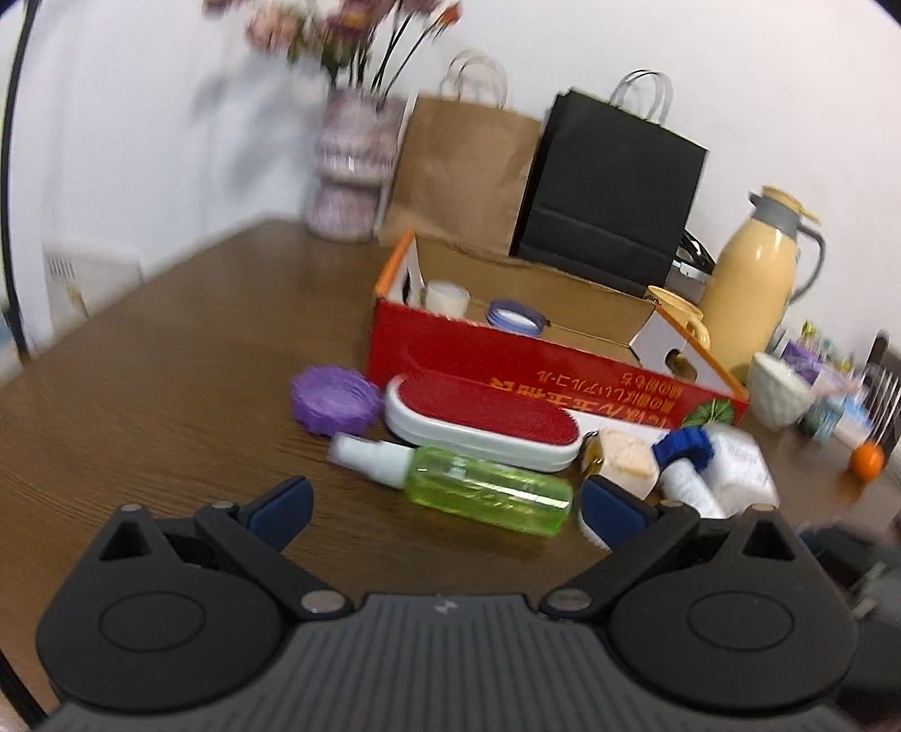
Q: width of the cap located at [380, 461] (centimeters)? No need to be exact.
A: Around 2 centimeters across.
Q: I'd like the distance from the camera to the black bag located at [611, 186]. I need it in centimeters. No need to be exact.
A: Roughly 55 centimeters.
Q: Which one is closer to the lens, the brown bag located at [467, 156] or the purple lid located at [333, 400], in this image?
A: Pretty sure it's the purple lid.
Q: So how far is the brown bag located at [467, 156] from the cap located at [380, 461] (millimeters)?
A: The distance is about 537 millimeters.
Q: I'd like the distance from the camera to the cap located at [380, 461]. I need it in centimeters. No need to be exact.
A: About 21 centimeters.
